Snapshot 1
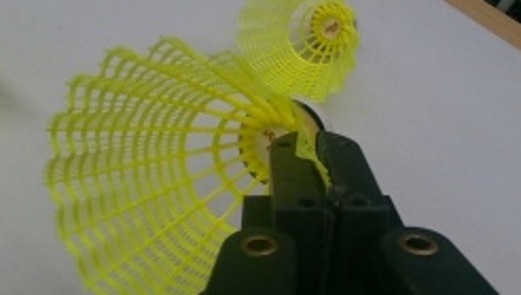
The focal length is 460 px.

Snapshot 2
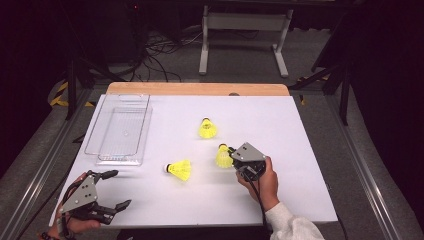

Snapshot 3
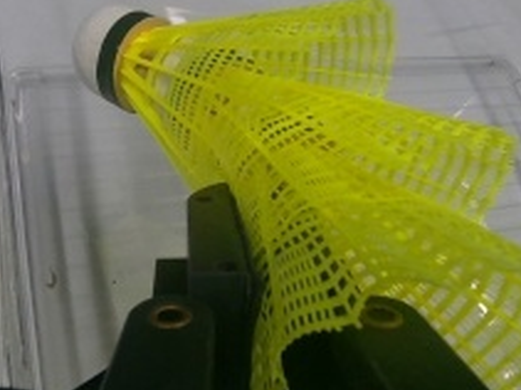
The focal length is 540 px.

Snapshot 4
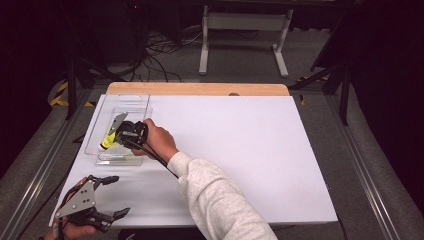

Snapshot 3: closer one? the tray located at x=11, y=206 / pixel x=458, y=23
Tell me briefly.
Should be the tray located at x=11, y=206.

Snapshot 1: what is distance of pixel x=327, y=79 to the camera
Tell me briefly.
That's 24 centimetres.

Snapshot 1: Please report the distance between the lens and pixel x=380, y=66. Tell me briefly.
Somewhere near 29 centimetres.

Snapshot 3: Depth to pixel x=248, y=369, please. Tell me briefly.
8 centimetres.

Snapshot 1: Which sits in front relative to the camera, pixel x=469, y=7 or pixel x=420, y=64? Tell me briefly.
The nearer one is pixel x=420, y=64.

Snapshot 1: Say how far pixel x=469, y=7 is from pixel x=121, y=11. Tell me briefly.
approx 32 centimetres

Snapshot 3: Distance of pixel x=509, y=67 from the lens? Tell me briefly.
Close to 30 centimetres.

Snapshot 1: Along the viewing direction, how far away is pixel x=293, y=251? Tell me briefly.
Around 7 centimetres.

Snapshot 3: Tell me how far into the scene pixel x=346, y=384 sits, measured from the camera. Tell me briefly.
About 7 centimetres from the camera.

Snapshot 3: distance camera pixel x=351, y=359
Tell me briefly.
It's roughly 7 centimetres from the lens.

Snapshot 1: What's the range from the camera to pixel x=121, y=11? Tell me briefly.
Close to 25 centimetres.

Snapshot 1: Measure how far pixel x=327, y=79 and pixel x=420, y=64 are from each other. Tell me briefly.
Somewhere around 9 centimetres.

